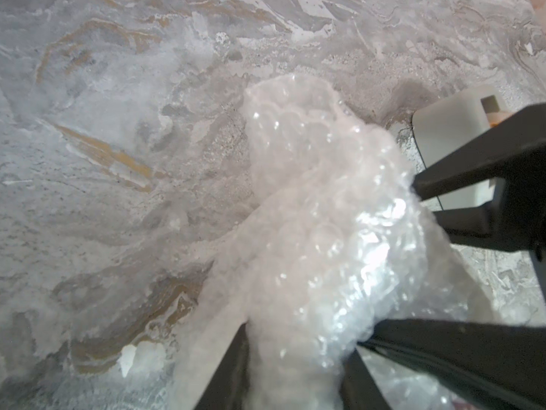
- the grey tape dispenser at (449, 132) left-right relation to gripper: right
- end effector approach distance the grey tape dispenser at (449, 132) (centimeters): 13.6
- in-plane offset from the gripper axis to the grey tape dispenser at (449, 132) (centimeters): right 12.5, then up 3.3
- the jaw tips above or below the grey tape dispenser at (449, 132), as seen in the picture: below
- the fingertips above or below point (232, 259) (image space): below
